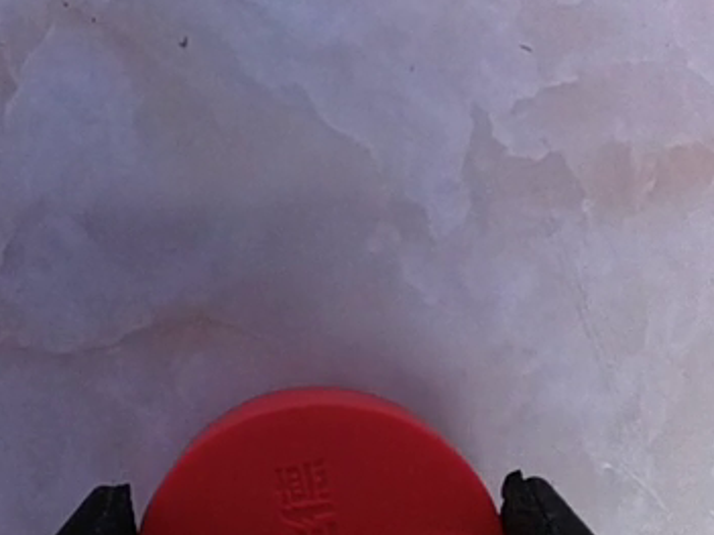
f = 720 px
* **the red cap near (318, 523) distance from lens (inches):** 3.3
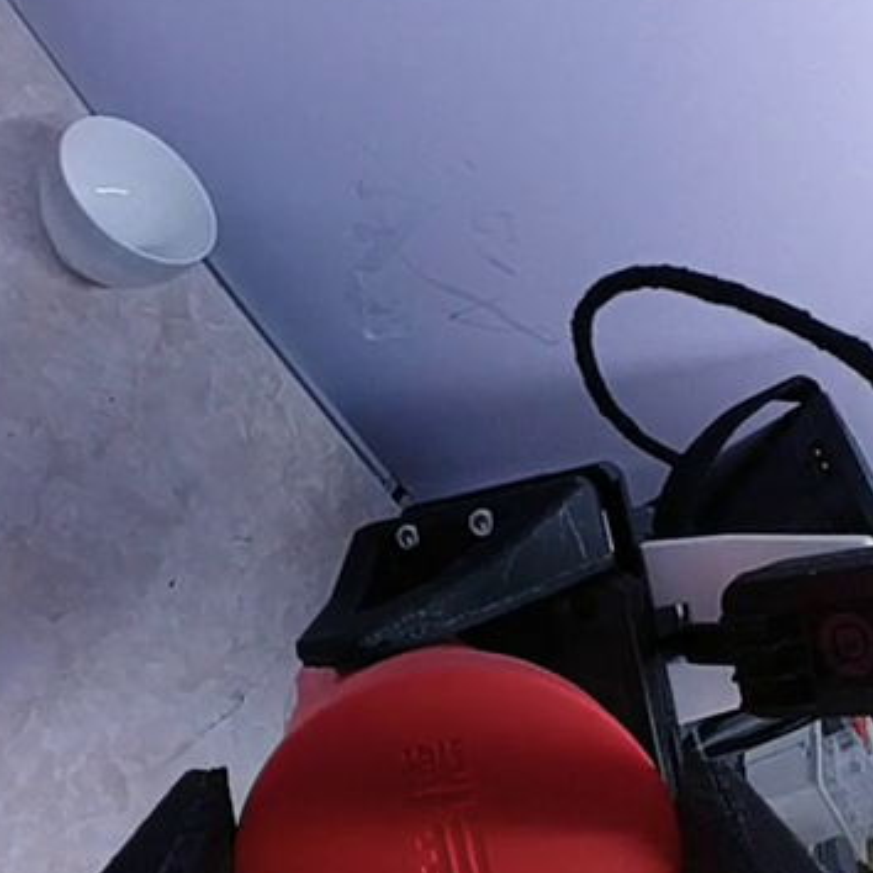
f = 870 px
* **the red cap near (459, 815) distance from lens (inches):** 3.3
